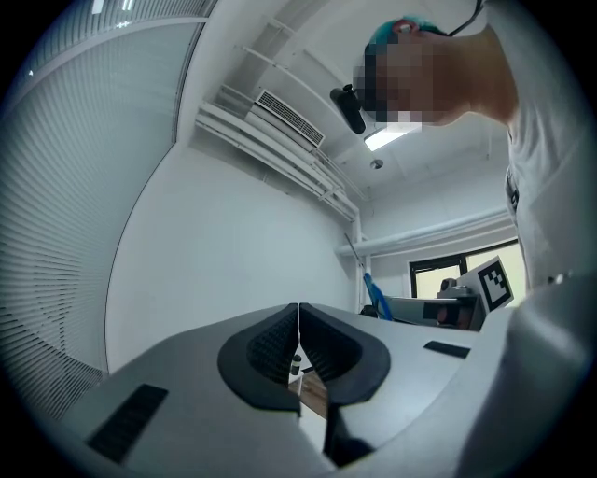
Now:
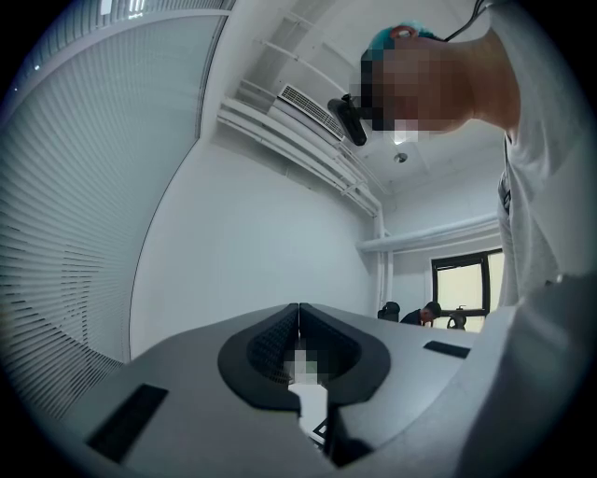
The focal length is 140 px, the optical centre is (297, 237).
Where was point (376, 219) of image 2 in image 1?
[354, 224]
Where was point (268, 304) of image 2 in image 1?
[243, 310]
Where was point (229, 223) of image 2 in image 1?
[203, 228]
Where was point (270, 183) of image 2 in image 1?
[247, 188]
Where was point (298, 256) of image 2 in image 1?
[273, 261]
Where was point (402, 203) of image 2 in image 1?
[379, 208]
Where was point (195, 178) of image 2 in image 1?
[171, 183]
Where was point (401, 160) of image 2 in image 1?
[377, 166]
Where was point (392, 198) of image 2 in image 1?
[370, 203]
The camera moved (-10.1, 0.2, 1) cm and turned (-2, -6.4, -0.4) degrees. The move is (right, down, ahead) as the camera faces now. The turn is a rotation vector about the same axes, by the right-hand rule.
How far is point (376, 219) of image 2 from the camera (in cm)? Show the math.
In image 1: (354, 224)
Lens distortion: too large to triangulate
Depth by eye ≈ 230.1 cm
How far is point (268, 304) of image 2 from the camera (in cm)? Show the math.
In image 1: (243, 310)
Lens distortion: too large to triangulate
Depth by eye ≈ 134.4 cm
